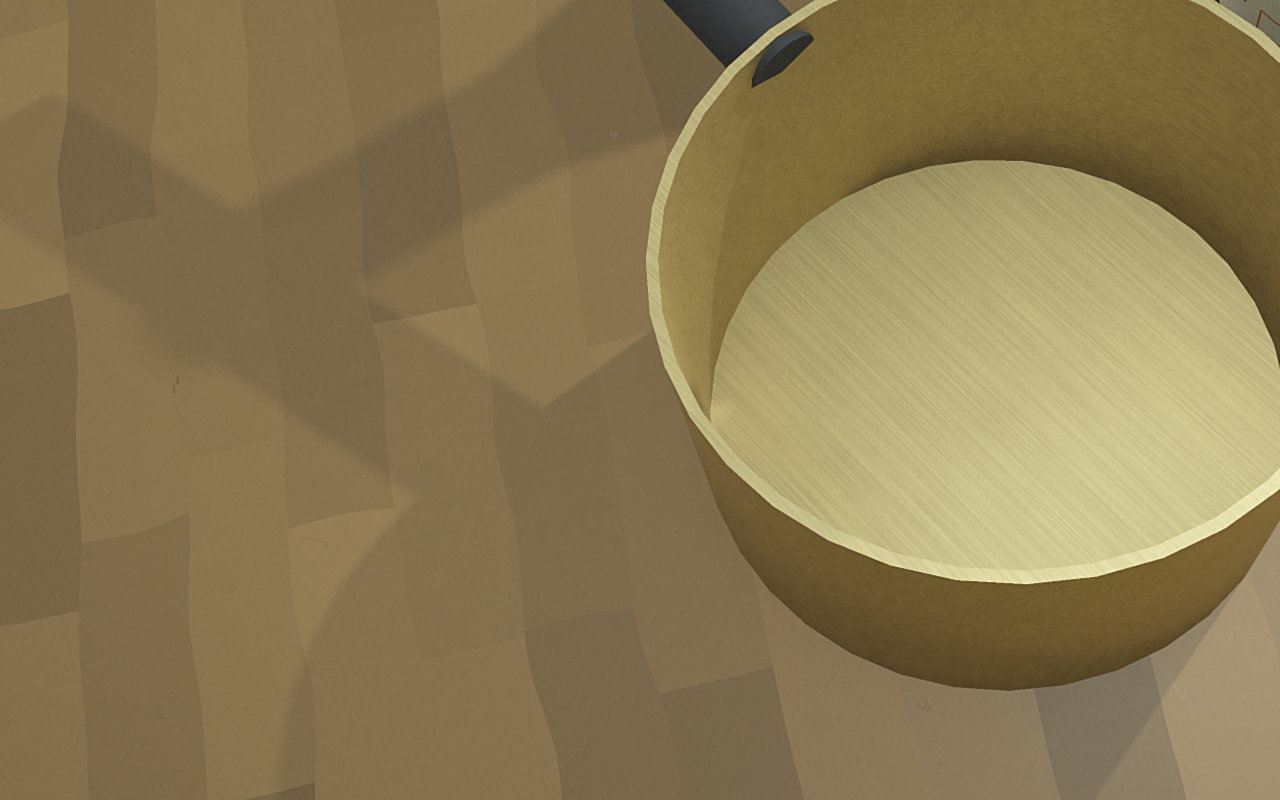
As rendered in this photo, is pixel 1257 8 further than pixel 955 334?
No

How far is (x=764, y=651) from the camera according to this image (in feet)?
1.595

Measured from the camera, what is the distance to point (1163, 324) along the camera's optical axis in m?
0.504

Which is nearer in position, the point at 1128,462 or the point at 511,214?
the point at 1128,462

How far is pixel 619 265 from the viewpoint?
0.543 m

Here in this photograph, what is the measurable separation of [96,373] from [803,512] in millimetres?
260

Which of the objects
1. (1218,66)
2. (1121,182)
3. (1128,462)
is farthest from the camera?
(1121,182)

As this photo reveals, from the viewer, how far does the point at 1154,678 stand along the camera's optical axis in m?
0.468

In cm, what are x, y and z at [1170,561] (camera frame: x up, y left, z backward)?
(-3.5, -11.6, -38.9)

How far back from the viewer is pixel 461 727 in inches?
19.28

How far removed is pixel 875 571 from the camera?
401 mm

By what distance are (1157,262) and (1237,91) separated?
0.234 feet

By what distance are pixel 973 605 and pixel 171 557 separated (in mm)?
245

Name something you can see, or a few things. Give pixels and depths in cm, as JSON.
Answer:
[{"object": "pot", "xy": [981, 320], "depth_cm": 51.3}]

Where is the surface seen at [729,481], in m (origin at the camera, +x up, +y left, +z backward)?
(-0.019, -0.021, -0.422)

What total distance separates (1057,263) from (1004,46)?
0.069 m

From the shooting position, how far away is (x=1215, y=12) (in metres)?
0.438

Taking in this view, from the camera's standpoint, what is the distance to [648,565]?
0.501 m
